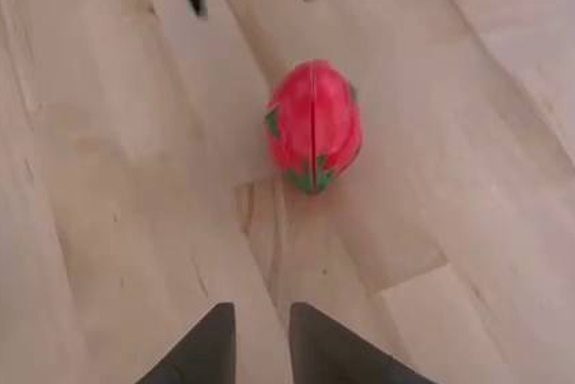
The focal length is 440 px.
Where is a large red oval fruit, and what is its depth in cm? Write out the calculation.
Position in the image: (313, 109)
Edges: (276, 161), (351, 86)
Size in the image = √((351 - 276)² + (161 - 86)²) = 106 px
Physical size ≈ 5.2 cm
Distance from the camera = focal length × physical size / size in the image = 440 × 5.2 / 106 = 21.6 cm
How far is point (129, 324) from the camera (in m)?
0.218
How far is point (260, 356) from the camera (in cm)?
21.2
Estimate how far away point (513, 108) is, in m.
0.255
